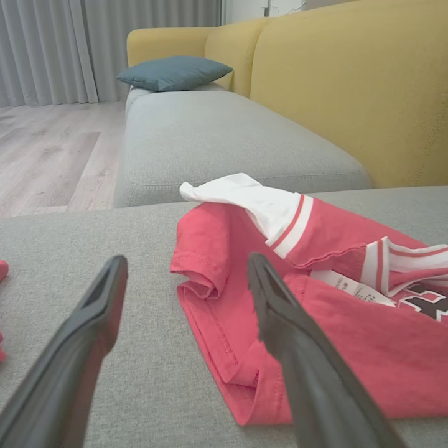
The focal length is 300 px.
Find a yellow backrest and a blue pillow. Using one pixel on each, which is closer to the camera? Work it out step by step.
Yellow backrest: pixel (427, 81), depth ≈ 55.3 cm
Blue pillow: pixel (175, 73), depth ≈ 154.2 cm
Compare the depths: 55.3 < 154.2
Answer: yellow backrest
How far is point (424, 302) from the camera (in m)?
0.218
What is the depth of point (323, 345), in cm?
6.8
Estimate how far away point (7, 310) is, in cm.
26.4
